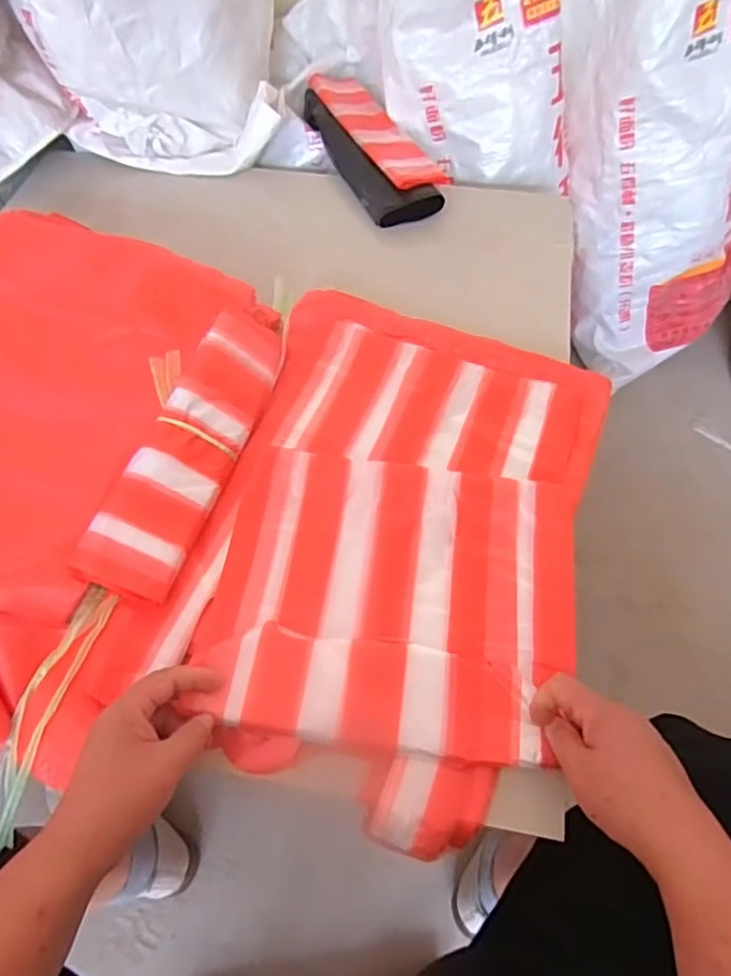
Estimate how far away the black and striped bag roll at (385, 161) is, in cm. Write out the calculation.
Opposite edges: (309, 80), (435, 214)
Actual span: about 26.6 cm
Apparent span = sqrt((435 - 309)^2 + (214 - 80)^2) = 184 px
Focal length: about 600 px
Depth = focal length * actual span / apparent span = 600 * 26.6 / 184 = 86.7 cm
